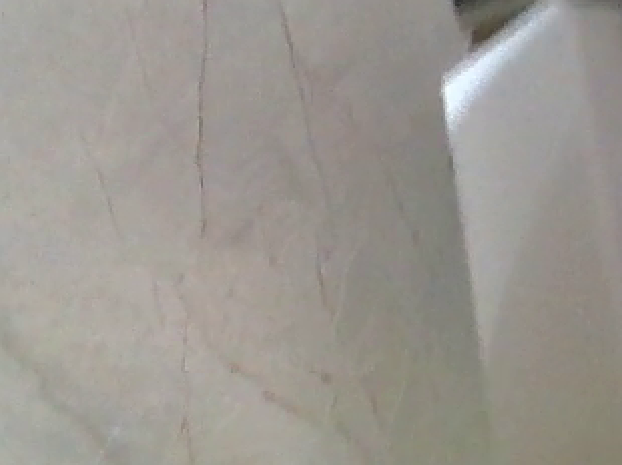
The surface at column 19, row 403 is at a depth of 14.5 cm.
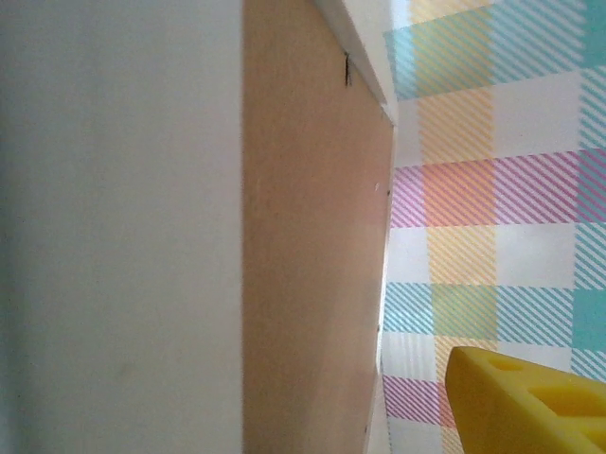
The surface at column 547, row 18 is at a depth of 40.1 cm.
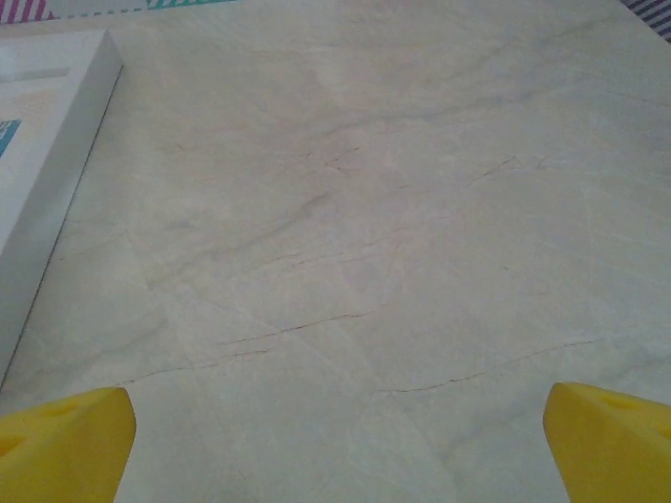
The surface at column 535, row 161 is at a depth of 21.6 cm.
